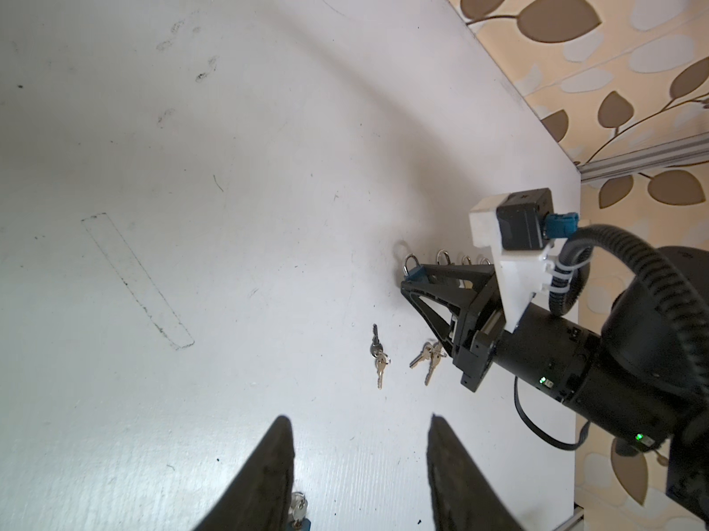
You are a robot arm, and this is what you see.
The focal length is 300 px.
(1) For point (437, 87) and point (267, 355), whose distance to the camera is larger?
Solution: point (437, 87)
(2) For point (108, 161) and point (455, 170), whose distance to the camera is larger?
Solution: point (455, 170)
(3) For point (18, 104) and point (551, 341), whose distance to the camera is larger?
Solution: point (551, 341)
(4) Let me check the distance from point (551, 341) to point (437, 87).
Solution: ~31.4 cm
